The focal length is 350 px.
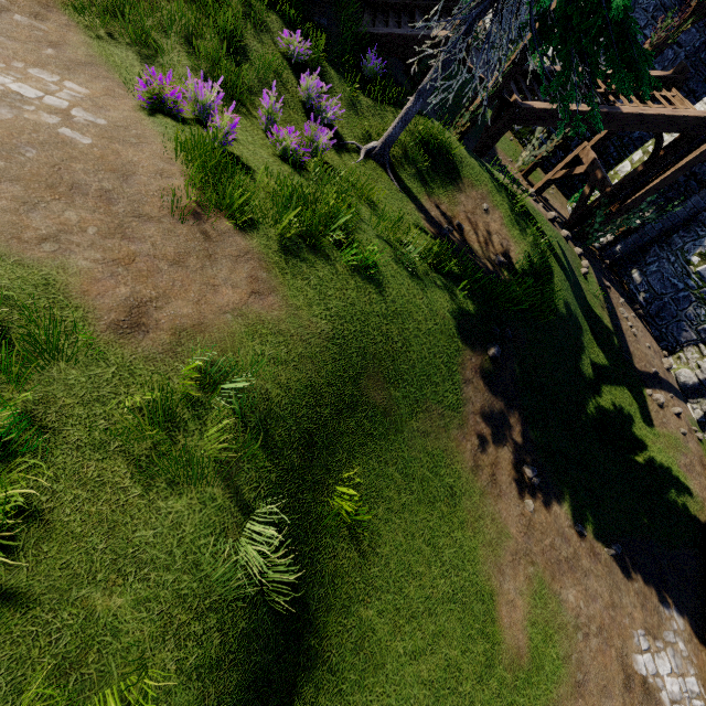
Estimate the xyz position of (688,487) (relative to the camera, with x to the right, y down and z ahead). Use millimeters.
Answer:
(8735, 3485, 9180)

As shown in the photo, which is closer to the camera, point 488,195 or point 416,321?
point 416,321

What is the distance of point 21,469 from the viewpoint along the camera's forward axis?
263cm

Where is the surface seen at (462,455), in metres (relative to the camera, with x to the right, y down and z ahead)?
(1.90, 1.77, 6.11)

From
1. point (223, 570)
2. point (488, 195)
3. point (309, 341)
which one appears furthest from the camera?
point (488, 195)

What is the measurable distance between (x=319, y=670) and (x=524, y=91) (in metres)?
15.4

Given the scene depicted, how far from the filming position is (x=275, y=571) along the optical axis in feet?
11.3

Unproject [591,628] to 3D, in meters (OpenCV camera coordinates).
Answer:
(3.89, 4.48, 5.75)

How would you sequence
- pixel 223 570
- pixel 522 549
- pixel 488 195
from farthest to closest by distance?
1. pixel 488 195
2. pixel 522 549
3. pixel 223 570

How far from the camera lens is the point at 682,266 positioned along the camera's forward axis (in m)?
12.8

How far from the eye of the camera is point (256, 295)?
441cm

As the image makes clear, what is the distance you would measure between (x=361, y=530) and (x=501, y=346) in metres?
4.69

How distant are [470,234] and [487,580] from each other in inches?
296

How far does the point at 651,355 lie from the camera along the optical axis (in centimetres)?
1144

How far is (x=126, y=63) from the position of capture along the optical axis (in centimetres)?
601

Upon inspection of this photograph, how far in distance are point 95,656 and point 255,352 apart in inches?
107

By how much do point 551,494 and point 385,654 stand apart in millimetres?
4420

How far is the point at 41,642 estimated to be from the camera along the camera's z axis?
224cm

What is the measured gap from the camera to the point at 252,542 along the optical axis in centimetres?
317

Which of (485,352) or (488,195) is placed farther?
(488,195)

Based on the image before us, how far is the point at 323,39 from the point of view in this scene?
784 cm

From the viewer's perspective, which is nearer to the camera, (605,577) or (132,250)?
(132,250)

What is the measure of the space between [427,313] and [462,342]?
3.22 feet
